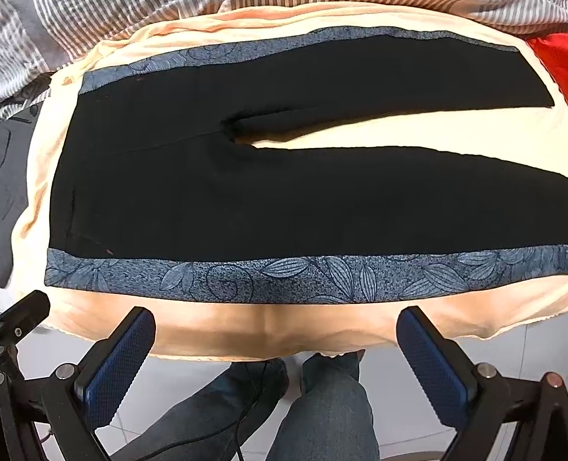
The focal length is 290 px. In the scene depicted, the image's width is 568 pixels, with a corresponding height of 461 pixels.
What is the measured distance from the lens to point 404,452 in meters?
0.77

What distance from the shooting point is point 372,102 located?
29.2 centimetres

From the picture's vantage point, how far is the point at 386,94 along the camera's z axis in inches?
11.48

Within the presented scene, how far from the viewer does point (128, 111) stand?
336 millimetres

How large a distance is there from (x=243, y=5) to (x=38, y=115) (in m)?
0.42

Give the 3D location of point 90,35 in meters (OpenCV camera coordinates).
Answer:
(-0.346, -0.352, 0.337)

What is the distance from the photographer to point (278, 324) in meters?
0.28

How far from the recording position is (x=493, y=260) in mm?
249

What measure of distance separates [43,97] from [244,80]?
16.84 inches

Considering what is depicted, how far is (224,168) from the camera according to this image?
297 millimetres

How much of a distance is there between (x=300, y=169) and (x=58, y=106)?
1.520ft

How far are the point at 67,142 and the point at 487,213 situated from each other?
1.931ft

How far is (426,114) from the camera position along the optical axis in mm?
291

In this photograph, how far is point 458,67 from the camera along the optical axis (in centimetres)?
28.6

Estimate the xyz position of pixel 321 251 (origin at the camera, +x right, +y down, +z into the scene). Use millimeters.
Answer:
(36, 20, 277)

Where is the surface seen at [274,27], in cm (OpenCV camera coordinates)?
(-1.2, -30.4, 35.1)

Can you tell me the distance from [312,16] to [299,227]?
0.33m

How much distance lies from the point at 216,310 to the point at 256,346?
58 mm
